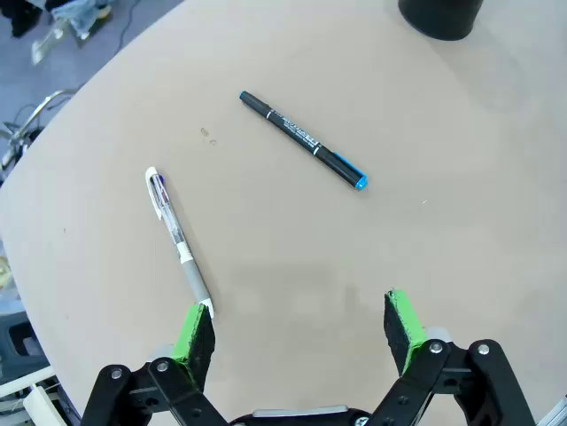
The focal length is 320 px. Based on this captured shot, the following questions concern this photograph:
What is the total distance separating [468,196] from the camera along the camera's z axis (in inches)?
9.11

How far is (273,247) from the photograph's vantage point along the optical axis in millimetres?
254

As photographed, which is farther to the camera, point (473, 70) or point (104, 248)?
point (104, 248)

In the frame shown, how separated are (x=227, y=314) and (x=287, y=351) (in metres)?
0.058

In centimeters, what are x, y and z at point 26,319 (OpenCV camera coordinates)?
(-126.2, 50.0, 115.7)

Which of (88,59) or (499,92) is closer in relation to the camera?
(499,92)

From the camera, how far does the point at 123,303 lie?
272 millimetres

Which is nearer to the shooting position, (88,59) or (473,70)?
(473,70)

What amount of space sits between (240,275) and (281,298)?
1.49 inches

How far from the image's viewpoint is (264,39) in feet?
0.912

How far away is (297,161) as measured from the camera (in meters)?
0.259

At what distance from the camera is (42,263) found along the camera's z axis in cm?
29.6

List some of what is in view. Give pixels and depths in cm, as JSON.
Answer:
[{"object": "white pen", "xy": [178, 240], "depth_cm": 26.1}]

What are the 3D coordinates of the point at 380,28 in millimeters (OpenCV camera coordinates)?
(93, -179, 260)

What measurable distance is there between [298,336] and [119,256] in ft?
0.594

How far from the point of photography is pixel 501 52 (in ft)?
0.778

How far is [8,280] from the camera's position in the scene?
4.176 ft

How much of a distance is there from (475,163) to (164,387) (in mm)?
265
